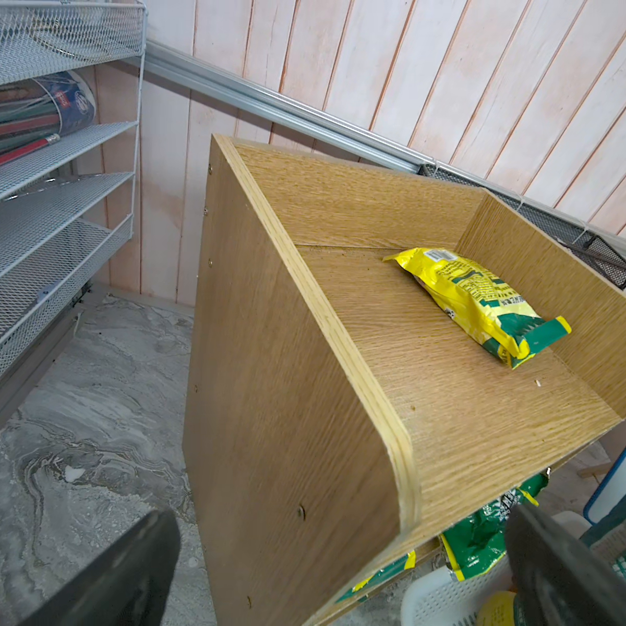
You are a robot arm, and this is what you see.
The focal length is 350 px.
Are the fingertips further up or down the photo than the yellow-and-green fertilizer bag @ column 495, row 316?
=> down
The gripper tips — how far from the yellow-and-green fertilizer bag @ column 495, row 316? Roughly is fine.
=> 239 millimeters
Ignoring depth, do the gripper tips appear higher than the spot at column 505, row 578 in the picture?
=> yes
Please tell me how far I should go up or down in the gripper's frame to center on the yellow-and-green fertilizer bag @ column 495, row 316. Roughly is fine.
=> 40 millimeters down
